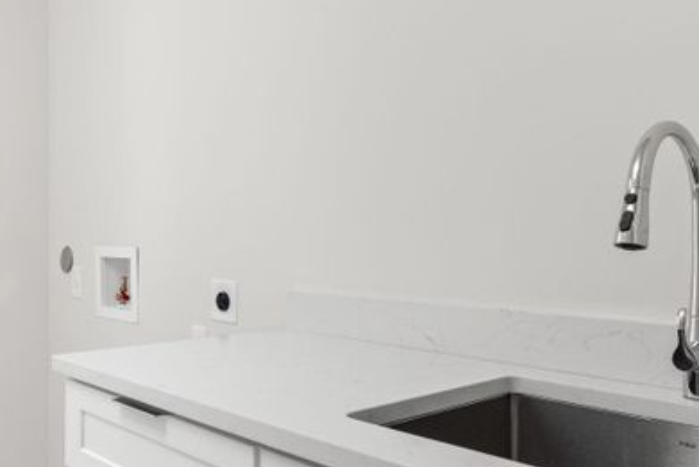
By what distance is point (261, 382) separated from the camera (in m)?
1.34

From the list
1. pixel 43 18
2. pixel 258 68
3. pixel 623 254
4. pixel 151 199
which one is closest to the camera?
pixel 623 254

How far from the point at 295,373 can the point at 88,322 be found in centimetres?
167

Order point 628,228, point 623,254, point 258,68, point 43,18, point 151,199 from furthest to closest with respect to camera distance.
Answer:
point 43,18, point 151,199, point 258,68, point 623,254, point 628,228

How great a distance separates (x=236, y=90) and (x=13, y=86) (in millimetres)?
1310

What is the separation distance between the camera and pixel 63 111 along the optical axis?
118 inches

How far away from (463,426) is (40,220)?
2.27 metres

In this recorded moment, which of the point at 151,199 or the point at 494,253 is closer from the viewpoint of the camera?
the point at 494,253

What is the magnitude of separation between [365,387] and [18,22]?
7.84 feet

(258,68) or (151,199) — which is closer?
(258,68)

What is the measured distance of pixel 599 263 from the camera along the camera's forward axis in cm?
143

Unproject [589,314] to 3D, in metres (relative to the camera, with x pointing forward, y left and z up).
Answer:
(1.44, -0.40, -0.14)

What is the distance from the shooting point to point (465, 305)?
1617 millimetres

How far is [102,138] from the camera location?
276 centimetres

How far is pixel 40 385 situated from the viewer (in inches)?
122

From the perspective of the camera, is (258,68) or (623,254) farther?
(258,68)

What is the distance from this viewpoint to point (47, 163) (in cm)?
310

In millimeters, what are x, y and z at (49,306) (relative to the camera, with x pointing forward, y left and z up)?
(3119, 1181, -287)

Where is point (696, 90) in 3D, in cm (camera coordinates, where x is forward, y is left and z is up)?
(133, -53, 22)

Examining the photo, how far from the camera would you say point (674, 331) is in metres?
1.32

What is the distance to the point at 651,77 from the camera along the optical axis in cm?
138

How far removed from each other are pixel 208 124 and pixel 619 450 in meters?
1.42

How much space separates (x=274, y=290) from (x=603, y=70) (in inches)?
38.5
